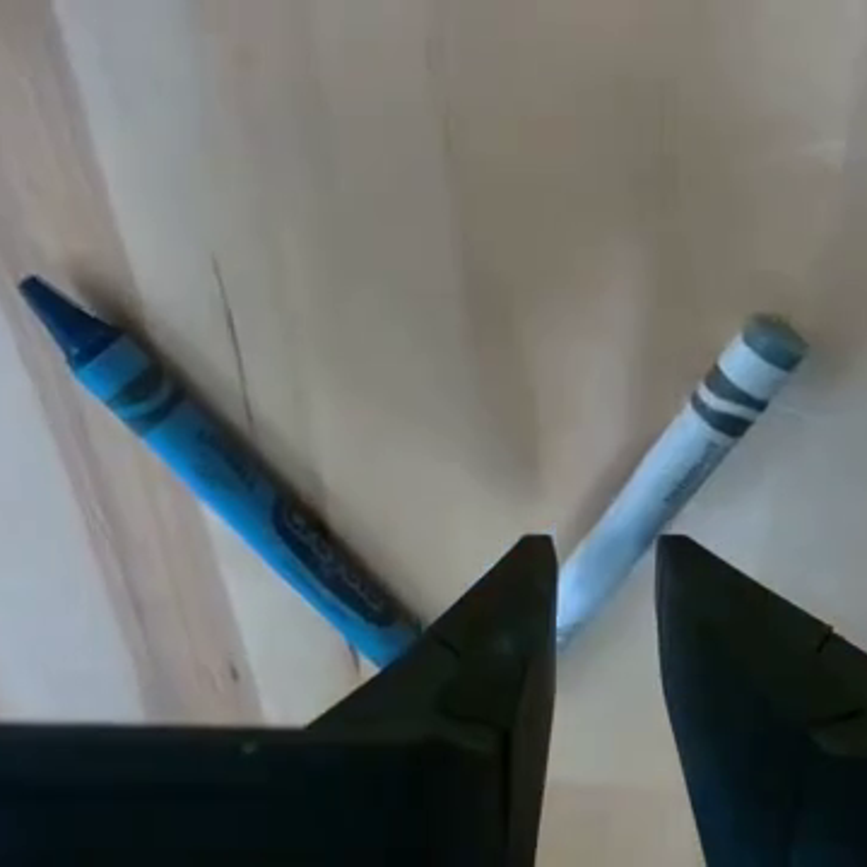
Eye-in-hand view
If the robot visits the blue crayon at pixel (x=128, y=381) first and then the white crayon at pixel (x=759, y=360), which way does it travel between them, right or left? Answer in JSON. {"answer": "right"}
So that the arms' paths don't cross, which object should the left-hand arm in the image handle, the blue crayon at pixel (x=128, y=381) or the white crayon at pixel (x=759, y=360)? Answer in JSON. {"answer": "the blue crayon"}
